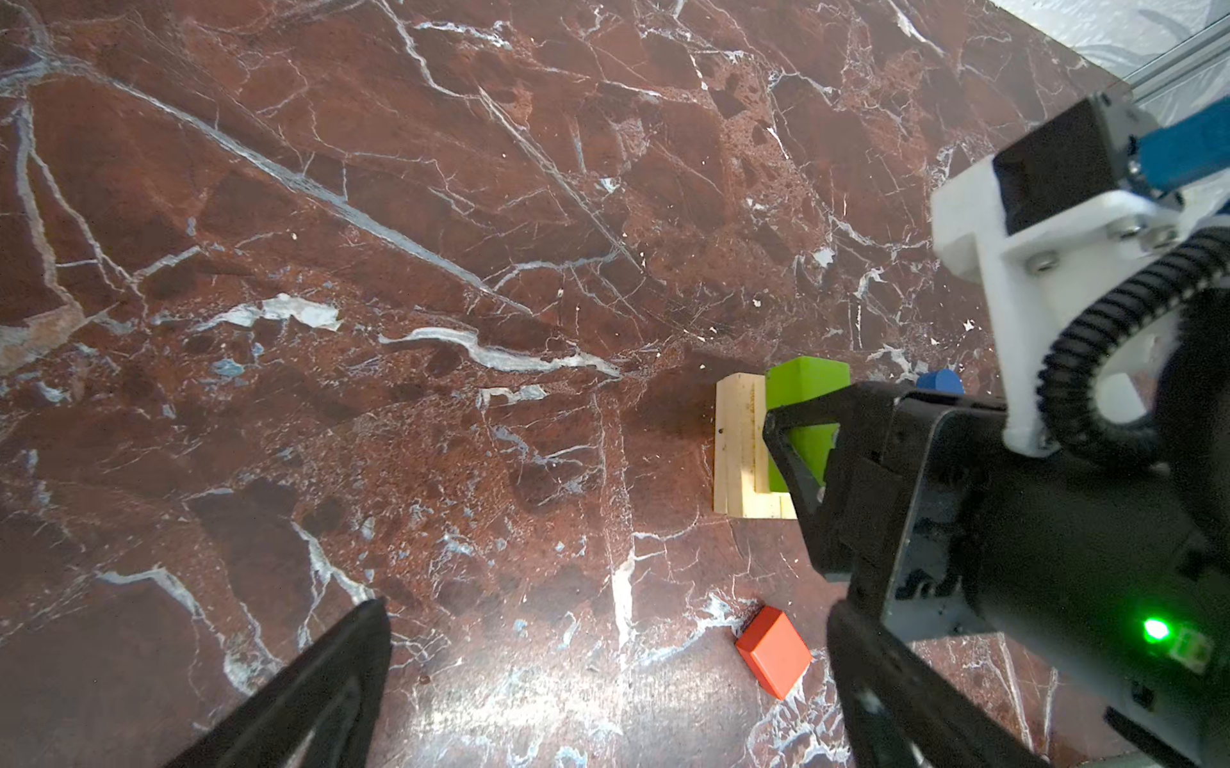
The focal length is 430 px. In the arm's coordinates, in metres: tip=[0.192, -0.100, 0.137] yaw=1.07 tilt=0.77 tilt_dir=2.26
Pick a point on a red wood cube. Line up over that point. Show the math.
Red wood cube: pixel (770, 646)
Going straight down, the gripper lands at: (517, 553)
Offset right in the image ~ 0.138 m
Offset up in the image ~ -0.050 m
Image right, in the arm's axes = (cos(yaw), sin(yaw)) = (cos(1.07), sin(1.07)) = (0.480, 0.877)
Image up, in the arm's axes = (-sin(yaw), cos(yaw)) = (-0.877, 0.480)
Move = offset right * image right + offset up * image up = 0.138 * (0.480, 0.877) + (-0.050) * (-0.877, 0.480) = (0.110, 0.097) m
Goal = tip + move = (0.192, -0.100) + (0.110, 0.097) = (0.302, -0.003) m
Distance to move = sqrt(0.110**2 + 0.097**2) = 0.147 m
Lined up to begin with (within 0.02 m)? 0.147 >= 0.02, so no
